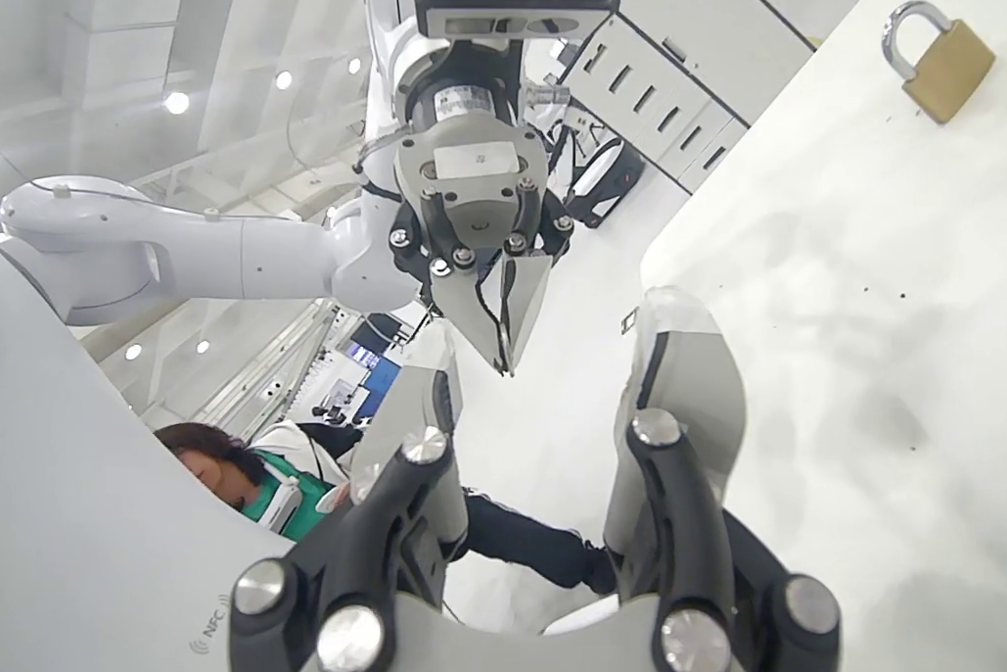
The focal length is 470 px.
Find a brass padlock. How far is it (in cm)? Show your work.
Pixel: (942, 64)
Edges: (901, 86), (964, 23)
Span in pixels = sqrt((964 - 901)**2 + (86 - 23)**2) = 89 px
Actual span ~ 4.4 cm
Distance = focal length * actual span / span in pixels = 470 * 4.4 / 89 = 23.2 cm
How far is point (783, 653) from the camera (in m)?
0.061
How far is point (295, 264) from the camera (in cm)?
48.3
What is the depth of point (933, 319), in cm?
19.9
